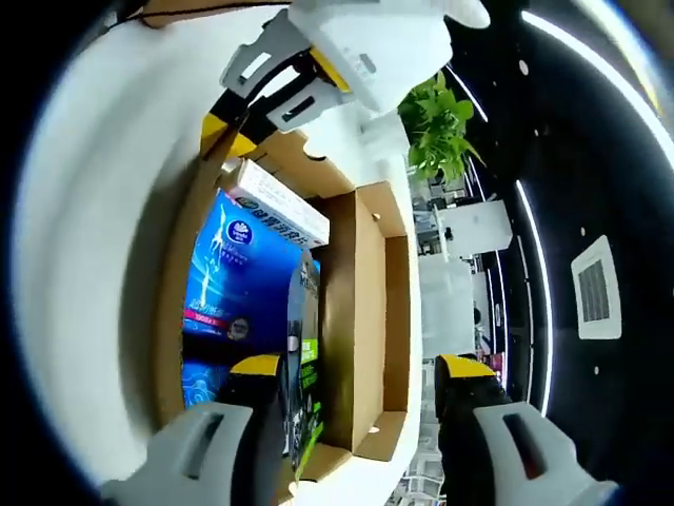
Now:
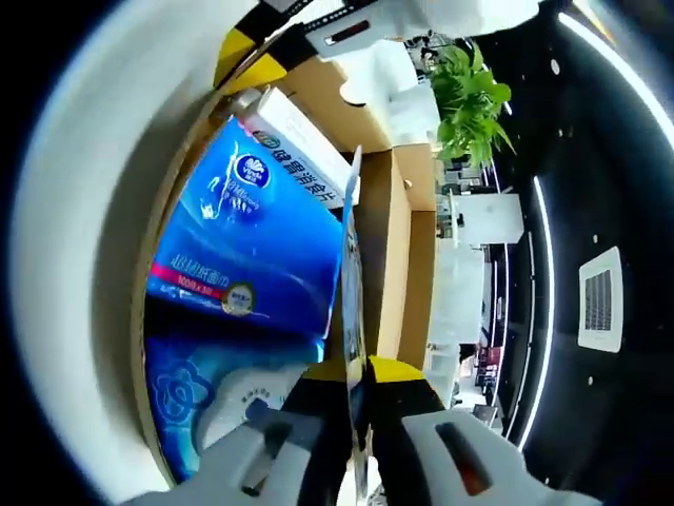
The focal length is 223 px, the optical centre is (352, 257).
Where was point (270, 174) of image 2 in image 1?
[252, 233]
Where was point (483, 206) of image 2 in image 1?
[470, 216]
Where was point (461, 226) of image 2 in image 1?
[450, 239]
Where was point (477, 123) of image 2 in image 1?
[445, 143]
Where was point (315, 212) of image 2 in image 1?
[292, 255]
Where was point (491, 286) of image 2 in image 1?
[487, 294]
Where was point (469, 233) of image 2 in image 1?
[458, 245]
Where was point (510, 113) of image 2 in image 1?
[486, 120]
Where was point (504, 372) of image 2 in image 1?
[511, 376]
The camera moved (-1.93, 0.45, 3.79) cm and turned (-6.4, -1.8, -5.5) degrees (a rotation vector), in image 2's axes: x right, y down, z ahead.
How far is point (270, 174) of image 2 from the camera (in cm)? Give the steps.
Same point in image 1: (252, 233)
Lens distortion: too large to triangulate
Estimated depth ~ 11.2 cm
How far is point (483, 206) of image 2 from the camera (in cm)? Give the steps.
Same point in image 1: (470, 216)
Lens distortion: too large to triangulate
Estimated depth ~ 460.6 cm
